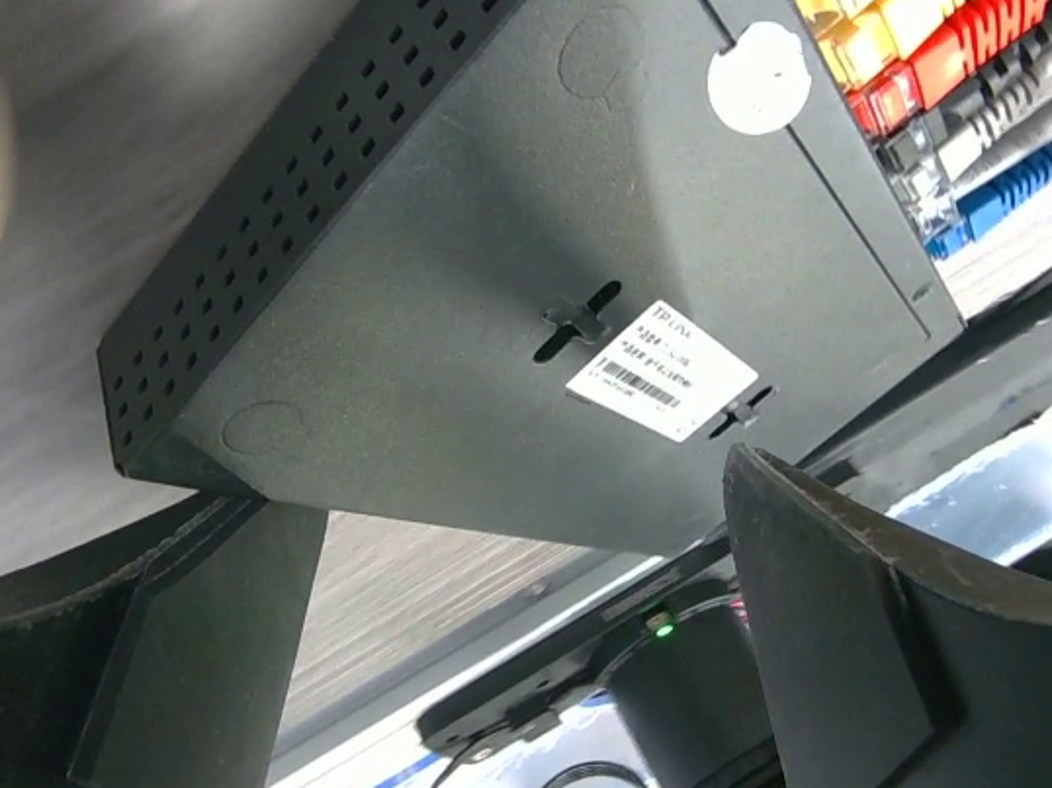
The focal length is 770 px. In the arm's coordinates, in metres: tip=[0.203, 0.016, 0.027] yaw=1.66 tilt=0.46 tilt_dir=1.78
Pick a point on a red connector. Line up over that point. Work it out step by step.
Red connector: at (1006, 10)
Spot straight below the gripper: (524, 456)
Offset right in the image ~ 0.094 m
Offset up in the image ~ 0.068 m
Image right, in the arm's axes = (cos(yaw), sin(yaw)) = (cos(1.66), sin(1.66)) = (-0.089, 0.996)
Image up, in the arm's axes = (-sin(yaw), cos(yaw)) = (-0.996, -0.089)
Move = offset right * image right + offset up * image up = 0.094 * (-0.089, 0.996) + 0.068 * (-0.996, -0.089) = (-0.076, 0.088) m
New position = tip + move = (0.203, 0.016) + (-0.076, 0.088) = (0.127, 0.104) m
Distance to move = sqrt((-0.076)**2 + 0.088**2) = 0.116 m
Lined up to begin with (within 0.02 m)? 0.116 >= 0.02, so no
